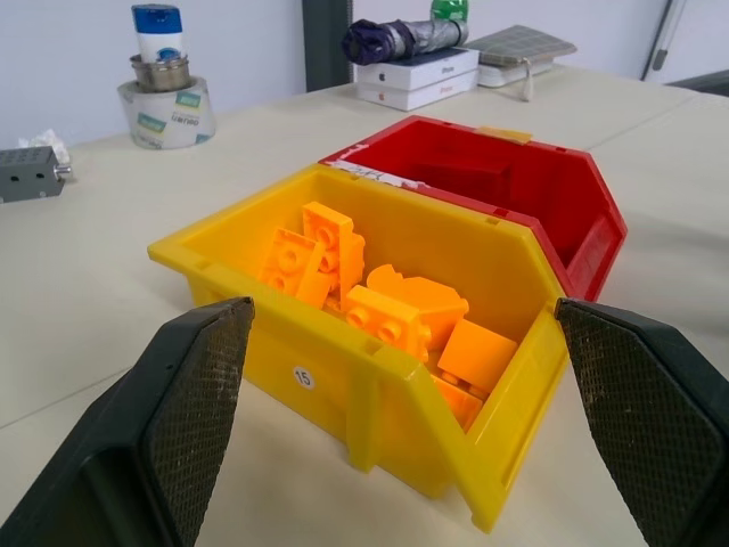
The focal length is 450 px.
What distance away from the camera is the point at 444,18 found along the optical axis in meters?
0.723

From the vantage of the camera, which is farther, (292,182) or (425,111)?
(425,111)

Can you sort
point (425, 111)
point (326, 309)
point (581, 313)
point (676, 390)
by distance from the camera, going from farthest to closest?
point (425, 111) → point (326, 309) → point (581, 313) → point (676, 390)

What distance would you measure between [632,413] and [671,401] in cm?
1.1

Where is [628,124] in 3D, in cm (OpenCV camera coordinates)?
(34.7, -20.0, 59.0)

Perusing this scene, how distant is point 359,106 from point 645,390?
633 mm

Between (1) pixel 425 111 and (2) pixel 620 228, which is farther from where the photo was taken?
(1) pixel 425 111

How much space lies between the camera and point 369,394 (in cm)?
16.0

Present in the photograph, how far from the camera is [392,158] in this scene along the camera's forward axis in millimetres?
332

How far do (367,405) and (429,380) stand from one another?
34mm

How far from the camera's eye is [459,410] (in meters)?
0.200

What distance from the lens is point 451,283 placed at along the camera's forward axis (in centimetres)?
24.6

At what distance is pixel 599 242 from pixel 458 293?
0.100m

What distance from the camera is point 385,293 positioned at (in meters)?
0.242

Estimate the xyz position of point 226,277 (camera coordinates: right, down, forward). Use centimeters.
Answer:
(-5.6, 0.1, 18.3)

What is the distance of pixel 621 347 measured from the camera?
78 mm

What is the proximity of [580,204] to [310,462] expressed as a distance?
23.6 centimetres

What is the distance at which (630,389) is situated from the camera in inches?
2.97

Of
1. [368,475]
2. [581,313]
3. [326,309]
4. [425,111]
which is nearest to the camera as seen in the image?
[581,313]

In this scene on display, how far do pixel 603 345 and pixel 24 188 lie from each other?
48.5 centimetres

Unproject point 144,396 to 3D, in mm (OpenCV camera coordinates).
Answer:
(-31, 17, 62)

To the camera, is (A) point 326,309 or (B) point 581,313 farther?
(A) point 326,309

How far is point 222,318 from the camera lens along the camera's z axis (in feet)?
0.283
